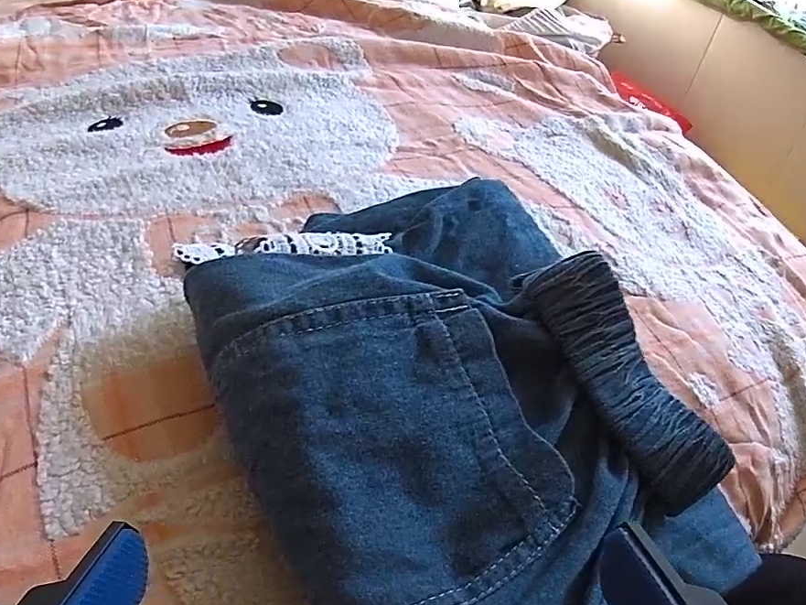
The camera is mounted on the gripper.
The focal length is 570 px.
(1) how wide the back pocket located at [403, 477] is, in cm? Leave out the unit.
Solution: 8.4
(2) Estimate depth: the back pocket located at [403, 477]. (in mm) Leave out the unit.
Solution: 159
